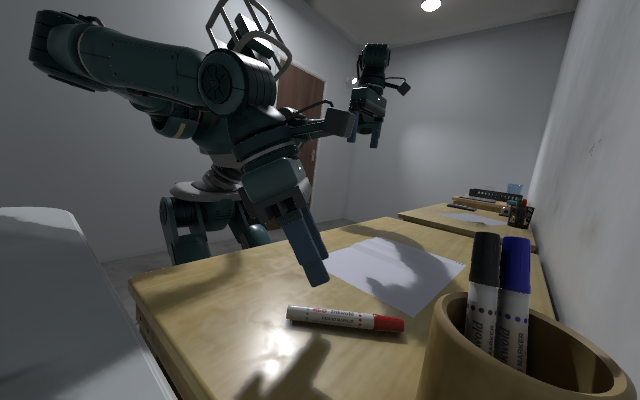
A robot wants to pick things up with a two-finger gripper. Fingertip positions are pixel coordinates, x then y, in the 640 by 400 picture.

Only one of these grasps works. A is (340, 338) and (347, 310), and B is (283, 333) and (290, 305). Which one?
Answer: A

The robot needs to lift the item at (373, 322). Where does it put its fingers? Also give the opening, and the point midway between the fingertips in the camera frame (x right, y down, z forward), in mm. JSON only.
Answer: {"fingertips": [[373, 311], [374, 345]], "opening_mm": 61, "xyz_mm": [64, 149, 285]}

